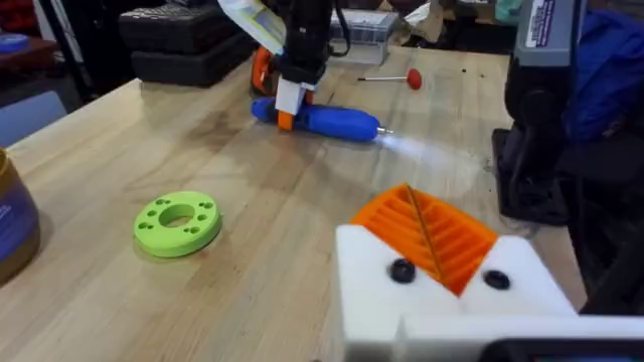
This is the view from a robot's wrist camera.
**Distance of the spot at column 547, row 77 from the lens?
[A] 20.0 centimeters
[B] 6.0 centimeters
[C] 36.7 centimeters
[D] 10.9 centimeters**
[C] 36.7 centimeters

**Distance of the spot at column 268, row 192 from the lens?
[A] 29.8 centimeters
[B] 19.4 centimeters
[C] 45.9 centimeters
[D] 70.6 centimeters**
[C] 45.9 centimeters

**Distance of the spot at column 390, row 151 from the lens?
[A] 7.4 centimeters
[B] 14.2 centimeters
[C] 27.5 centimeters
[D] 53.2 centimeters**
[D] 53.2 centimeters

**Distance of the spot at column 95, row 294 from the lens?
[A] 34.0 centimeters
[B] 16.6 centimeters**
[A] 34.0 centimeters

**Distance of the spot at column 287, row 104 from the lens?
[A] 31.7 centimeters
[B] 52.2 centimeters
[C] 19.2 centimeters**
[B] 52.2 centimeters

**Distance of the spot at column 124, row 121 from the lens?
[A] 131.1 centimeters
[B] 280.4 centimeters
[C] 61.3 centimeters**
[C] 61.3 centimeters

